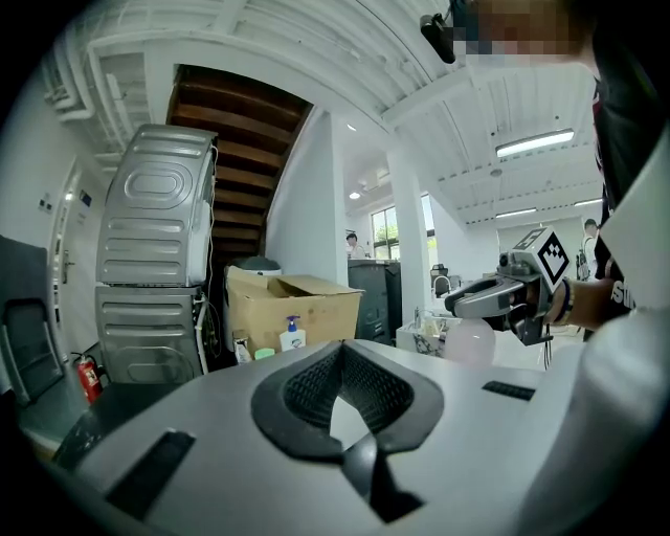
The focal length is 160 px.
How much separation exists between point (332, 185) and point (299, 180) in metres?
0.61

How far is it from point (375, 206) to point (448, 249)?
282.0cm

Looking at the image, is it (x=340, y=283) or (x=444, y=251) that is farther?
(x=444, y=251)

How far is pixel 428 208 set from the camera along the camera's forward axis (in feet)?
15.37

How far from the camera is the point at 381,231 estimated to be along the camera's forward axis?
5.16m

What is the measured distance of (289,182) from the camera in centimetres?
169.9

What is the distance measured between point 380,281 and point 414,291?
0.35 metres

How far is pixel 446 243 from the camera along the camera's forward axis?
15.001 feet

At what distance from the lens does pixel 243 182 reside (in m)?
1.42

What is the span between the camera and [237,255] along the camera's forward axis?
6.668 feet

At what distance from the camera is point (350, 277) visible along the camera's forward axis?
119.0 centimetres

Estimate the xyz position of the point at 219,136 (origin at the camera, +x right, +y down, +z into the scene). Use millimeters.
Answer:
(-1079, -1206, 1018)

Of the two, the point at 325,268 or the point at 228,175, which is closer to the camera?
the point at 325,268

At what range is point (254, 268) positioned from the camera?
1288 millimetres

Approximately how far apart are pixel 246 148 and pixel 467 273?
590.9 cm

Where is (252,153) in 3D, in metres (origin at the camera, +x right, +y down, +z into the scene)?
(-0.818, -1.119, 1.264)

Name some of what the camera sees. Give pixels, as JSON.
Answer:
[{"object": "bottle", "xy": [470, 344]}]

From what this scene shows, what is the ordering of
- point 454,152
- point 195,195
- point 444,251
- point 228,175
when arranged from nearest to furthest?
1. point 195,195
2. point 228,175
3. point 454,152
4. point 444,251
